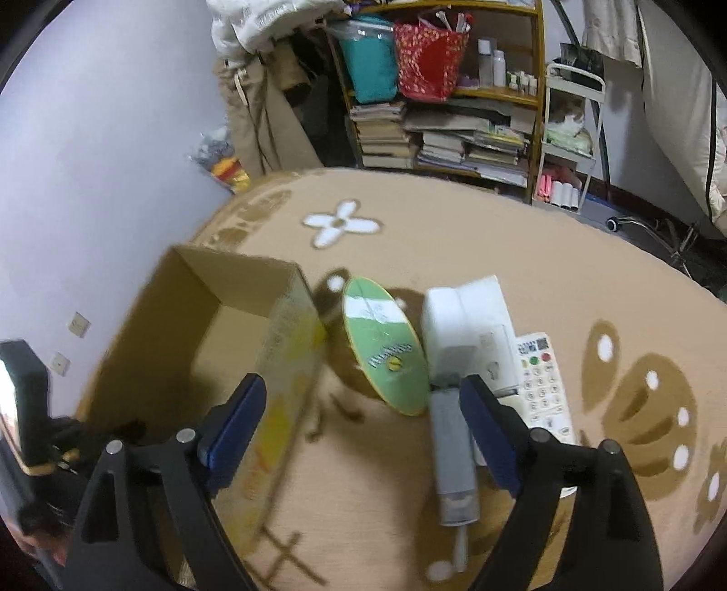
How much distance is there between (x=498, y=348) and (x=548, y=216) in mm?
230

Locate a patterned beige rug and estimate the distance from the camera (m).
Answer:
(455, 237), 0.304 m

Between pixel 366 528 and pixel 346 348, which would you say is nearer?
pixel 366 528

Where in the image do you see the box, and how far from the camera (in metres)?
(191, 318), 0.253 metres

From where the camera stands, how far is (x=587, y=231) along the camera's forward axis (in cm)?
27.5

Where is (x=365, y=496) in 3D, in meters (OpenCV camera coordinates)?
(0.003, 0.153, 0.182)

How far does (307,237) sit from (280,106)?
81.2 centimetres

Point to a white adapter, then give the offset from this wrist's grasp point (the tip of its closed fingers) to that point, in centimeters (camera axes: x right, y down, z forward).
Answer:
(464,318), offset (7.5, -2.4, 6.8)

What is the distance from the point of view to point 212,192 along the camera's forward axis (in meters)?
1.08

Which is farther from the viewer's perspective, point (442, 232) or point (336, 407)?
point (442, 232)

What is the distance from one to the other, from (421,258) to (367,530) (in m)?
0.27

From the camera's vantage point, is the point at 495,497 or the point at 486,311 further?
the point at 486,311

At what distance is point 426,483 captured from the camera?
0.18m

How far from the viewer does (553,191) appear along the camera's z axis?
0.77 metres

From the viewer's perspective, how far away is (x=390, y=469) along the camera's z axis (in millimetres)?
191

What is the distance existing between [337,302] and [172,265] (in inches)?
6.64

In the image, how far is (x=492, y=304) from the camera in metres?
0.22

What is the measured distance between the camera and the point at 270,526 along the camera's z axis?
17.5 centimetres

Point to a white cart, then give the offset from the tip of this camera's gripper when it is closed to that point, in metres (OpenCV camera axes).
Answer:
(570,137), offset (0.650, -0.550, 0.443)

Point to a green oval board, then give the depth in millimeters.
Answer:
(384, 350), 239 millimeters

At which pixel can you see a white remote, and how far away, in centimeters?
(543, 384), 18.4 centimeters

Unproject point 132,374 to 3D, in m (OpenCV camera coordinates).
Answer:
(-0.204, 0.064, 0.182)

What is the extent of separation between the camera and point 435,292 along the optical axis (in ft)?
0.72
